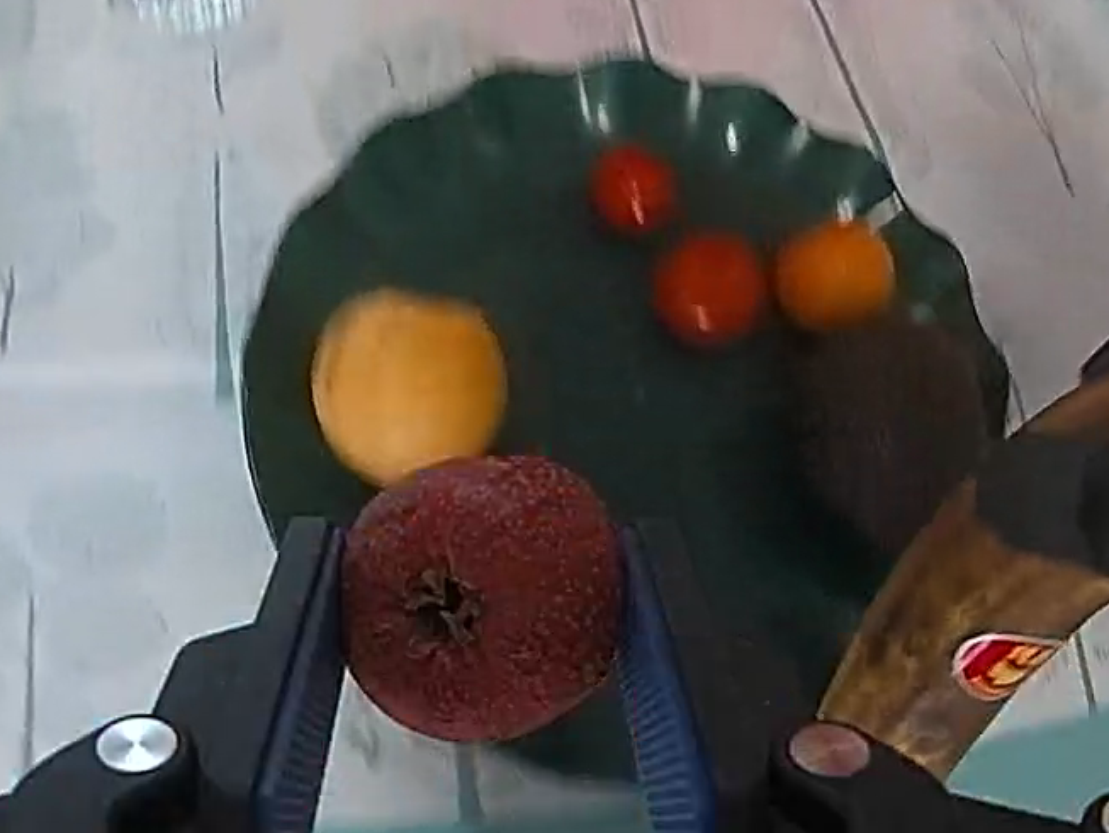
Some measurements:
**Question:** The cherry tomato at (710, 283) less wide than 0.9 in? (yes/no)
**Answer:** no

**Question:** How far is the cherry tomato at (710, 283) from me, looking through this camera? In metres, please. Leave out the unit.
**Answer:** 0.320

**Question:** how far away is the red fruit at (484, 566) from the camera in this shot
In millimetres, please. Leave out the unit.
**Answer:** 110

